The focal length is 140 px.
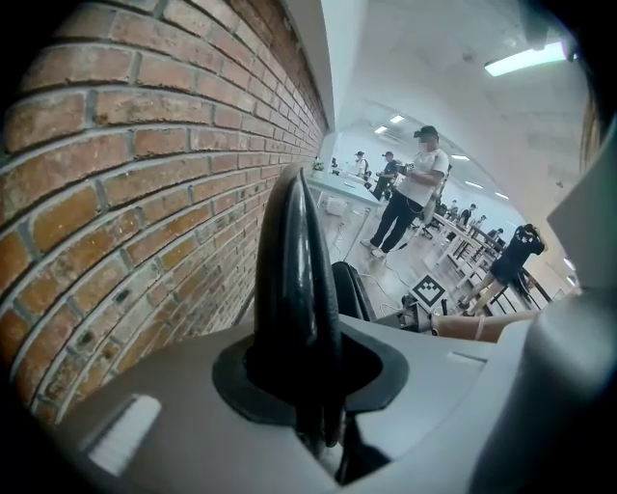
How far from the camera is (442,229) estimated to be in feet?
11.328

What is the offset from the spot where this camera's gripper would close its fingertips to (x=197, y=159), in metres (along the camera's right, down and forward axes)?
(-0.249, -0.238, 0.136)

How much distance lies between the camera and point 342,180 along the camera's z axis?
1.779 metres

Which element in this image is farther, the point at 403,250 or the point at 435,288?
the point at 403,250

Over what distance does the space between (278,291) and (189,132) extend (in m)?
0.348

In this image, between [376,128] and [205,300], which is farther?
[376,128]

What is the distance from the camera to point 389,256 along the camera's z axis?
6.940 feet

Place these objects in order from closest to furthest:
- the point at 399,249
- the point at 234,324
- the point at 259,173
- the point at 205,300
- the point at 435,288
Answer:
1. the point at 435,288
2. the point at 205,300
3. the point at 259,173
4. the point at 234,324
5. the point at 399,249

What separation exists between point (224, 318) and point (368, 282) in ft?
4.585

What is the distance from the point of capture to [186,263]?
31.2 cm

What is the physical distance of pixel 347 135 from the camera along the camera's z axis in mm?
3333

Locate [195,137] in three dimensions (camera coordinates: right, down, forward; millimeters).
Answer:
(-231, -219, 214)

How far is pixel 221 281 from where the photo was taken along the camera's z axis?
1.695 ft

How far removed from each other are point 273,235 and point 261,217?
714 mm

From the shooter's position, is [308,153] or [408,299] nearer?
[408,299]

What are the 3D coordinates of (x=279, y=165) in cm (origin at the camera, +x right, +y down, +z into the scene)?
(-16.0, -42.9, 72.7)

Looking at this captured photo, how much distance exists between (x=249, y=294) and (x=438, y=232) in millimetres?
5182

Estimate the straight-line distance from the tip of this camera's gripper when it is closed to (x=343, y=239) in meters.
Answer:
2.069

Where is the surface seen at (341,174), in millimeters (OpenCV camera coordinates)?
(803, -1718, 3309)

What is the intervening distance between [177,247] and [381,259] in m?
2.174

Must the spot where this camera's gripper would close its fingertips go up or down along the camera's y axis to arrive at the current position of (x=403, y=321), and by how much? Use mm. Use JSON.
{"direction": "down", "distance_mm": 100}

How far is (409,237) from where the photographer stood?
3.064 m

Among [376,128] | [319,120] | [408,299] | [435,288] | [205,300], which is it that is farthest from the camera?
[376,128]

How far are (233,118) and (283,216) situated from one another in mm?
421

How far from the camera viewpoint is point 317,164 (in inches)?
50.83

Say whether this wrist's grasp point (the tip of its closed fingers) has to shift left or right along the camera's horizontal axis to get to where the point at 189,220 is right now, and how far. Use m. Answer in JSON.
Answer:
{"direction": "left", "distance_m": 0.289}

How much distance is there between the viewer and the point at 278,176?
76.8 centimetres
